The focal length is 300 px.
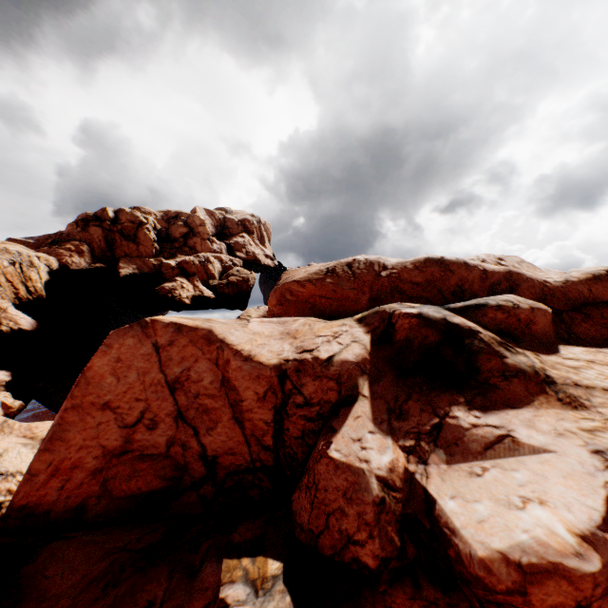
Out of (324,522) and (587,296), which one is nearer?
(324,522)

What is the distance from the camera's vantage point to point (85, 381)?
18.3 meters

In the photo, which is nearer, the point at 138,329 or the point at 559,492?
the point at 559,492

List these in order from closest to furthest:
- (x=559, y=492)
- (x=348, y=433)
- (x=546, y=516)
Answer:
(x=546, y=516) < (x=559, y=492) < (x=348, y=433)

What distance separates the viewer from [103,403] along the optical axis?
1817cm

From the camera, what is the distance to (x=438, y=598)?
10.2 metres

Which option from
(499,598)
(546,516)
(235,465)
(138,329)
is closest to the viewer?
(499,598)

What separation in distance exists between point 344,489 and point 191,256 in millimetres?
68027

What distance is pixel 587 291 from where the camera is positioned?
22547 mm

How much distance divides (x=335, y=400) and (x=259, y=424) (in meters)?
4.60

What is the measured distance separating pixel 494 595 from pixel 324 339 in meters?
13.0

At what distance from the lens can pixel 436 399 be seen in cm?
1559

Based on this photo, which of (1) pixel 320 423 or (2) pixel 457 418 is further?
(1) pixel 320 423

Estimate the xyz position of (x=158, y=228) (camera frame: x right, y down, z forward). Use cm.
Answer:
(-3370, -1745, 7025)

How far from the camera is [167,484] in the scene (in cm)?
1736

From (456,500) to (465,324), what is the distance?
33.8 feet

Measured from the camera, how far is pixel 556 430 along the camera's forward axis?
12828 millimetres

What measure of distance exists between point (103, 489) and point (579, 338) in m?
31.0

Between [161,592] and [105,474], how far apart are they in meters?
7.88

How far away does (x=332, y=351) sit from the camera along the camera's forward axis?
1811cm

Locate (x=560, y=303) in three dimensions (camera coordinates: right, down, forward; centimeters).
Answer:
(1886, -3, 2231)

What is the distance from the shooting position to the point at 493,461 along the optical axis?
12.5m

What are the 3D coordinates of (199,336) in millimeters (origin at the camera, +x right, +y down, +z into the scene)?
(-6739, 2104, 19516)
